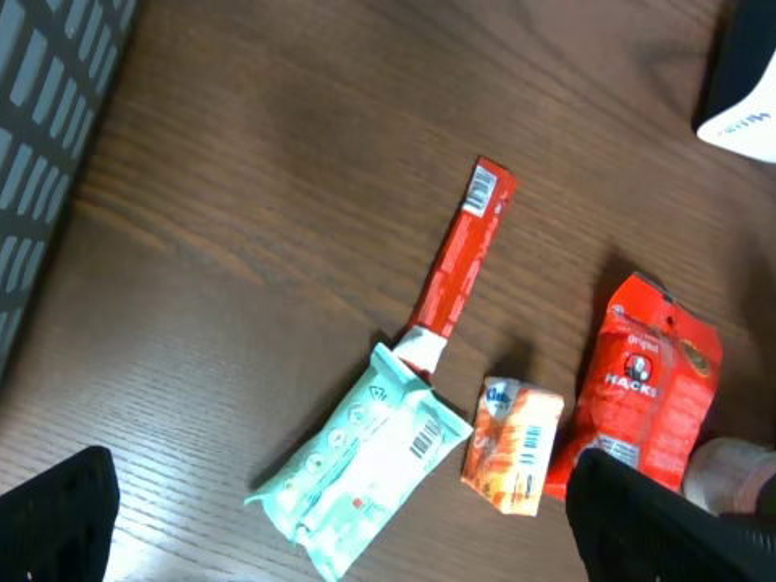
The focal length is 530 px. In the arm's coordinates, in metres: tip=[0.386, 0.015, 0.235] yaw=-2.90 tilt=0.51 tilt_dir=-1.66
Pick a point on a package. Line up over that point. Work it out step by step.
Package: at (652, 377)
Going straight down, the gripper lands at: (266, 353)
Error right in the image ~ 0.241 m
Error up in the image ~ -0.012 m
Image right, in the arm's axes = (cos(yaw), sin(yaw)) = (cos(-2.90), sin(-2.90)) = (-0.971, -0.239)
Image up, in the arm's axes = (-sin(yaw), cos(yaw)) = (0.239, -0.971)
Move = error right * image right + error up * image up = 0.241 * (-0.971, -0.239) + (-0.012) * (0.239, -0.971) = (-0.237, -0.046) m
Goal = tip + move = (0.386, 0.015) + (-0.237, -0.046) = (0.149, -0.031) m
Distance to move = sqrt((-0.237)**2 + (-0.046)**2) = 0.241 m
Lined up before moving (within 0.02 m)? 0.241 >= 0.02, so no
